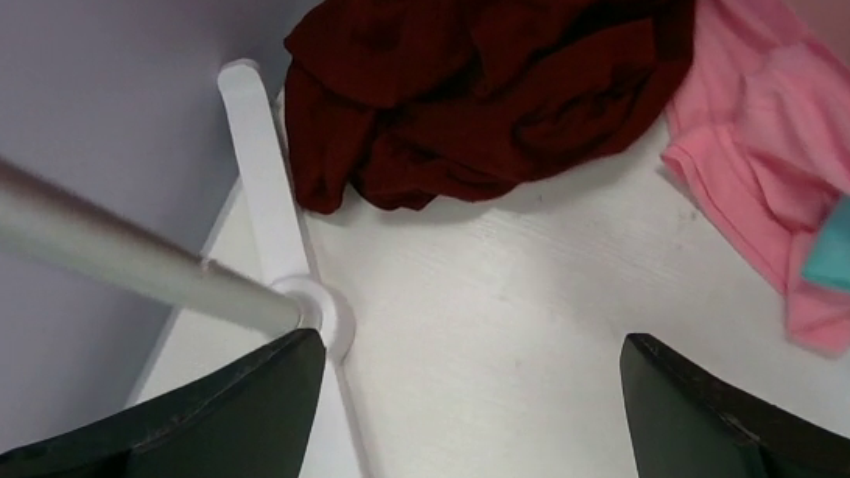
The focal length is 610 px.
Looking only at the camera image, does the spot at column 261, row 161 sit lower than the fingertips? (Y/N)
N.

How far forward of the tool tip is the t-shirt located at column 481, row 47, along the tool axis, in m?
0.211 metres.

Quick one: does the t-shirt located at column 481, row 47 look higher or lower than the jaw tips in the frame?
Higher.

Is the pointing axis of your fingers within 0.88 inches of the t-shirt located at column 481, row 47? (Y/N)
N.

